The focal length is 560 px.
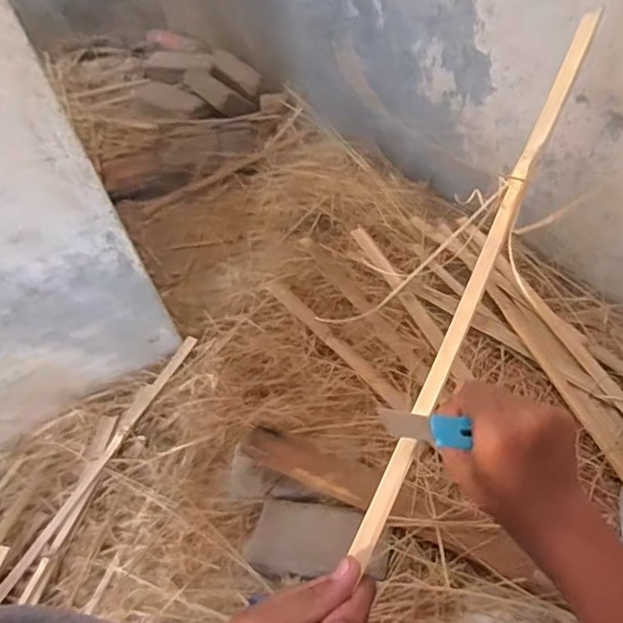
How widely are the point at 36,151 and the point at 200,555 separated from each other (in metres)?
0.589

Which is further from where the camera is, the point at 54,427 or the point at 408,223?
the point at 408,223

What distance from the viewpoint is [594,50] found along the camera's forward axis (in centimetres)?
86.4

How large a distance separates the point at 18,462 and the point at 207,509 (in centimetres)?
33.7

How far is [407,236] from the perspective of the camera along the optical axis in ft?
4.039

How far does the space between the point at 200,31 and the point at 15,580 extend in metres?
1.758

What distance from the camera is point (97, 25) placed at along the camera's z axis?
2.142m

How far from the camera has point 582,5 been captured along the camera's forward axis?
2.809 ft

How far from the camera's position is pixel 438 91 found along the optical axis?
123.2 centimetres

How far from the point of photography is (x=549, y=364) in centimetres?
96.5

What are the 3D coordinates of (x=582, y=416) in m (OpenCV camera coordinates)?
(0.474, 0.183, 0.888)

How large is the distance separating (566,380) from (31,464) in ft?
3.032

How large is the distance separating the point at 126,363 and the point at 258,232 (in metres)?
0.470

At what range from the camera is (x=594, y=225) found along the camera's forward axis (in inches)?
39.51

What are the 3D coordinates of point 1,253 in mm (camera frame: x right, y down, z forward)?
(-397, -65, 886)

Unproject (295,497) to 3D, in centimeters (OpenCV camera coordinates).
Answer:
(-1.9, 30.5, 90.0)

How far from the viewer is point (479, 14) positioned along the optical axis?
40.98 inches

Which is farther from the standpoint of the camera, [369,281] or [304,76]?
[304,76]

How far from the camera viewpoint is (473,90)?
1.142 metres

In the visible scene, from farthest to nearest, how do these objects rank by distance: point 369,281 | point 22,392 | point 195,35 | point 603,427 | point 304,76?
1. point 195,35
2. point 304,76
3. point 369,281
4. point 22,392
5. point 603,427

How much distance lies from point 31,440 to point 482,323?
815mm

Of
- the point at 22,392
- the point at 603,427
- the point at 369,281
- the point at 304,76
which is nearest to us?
the point at 603,427
